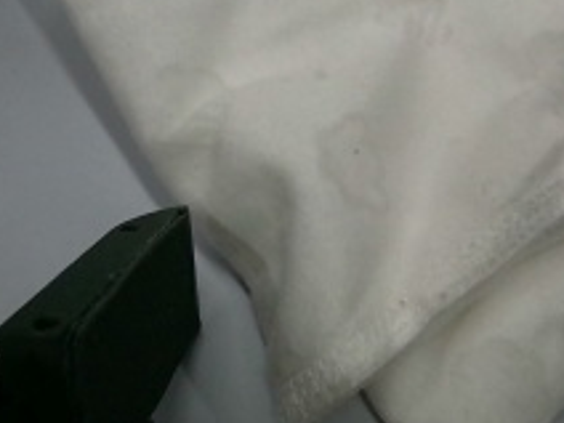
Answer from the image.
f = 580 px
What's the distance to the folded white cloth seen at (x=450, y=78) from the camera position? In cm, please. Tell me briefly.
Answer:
About 9.9 centimetres from the camera.
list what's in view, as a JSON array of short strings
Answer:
["off-white cloth", "dark gripper finger", "pale grey surface"]
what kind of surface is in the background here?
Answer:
plain, pale grey surface
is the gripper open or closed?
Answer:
Can't tell, as only one dark finger is clearly in view.
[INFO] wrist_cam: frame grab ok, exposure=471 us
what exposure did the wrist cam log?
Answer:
It logged an exposure of 471 us.
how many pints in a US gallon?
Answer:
8 pints
